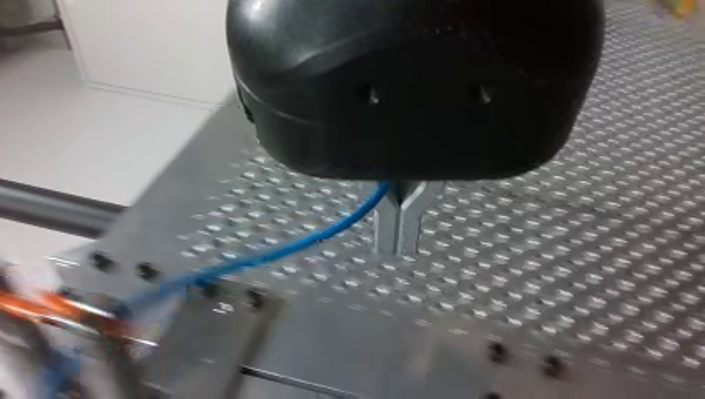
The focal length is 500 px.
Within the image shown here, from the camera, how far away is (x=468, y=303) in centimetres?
30.4

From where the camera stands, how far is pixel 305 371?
265 mm

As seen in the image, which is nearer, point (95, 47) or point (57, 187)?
point (57, 187)

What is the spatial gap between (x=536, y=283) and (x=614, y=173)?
15.1 cm

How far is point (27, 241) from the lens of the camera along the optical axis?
4.062ft

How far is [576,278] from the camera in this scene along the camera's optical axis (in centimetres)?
32.5

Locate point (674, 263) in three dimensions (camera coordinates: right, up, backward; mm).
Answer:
(213, -36, -340)

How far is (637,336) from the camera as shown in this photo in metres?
0.295

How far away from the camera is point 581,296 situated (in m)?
0.314

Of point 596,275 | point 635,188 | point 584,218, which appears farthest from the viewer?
point 635,188

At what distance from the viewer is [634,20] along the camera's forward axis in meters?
0.662

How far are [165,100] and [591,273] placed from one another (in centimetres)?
164.6

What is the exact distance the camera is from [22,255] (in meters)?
1.207

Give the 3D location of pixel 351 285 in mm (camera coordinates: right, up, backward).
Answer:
(-3, -46, -310)

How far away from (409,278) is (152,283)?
15.5 centimetres

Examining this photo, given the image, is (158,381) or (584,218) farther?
(584,218)

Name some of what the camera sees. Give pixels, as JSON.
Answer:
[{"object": "blue cable", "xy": [276, 253]}]

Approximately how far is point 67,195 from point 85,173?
116.1 centimetres
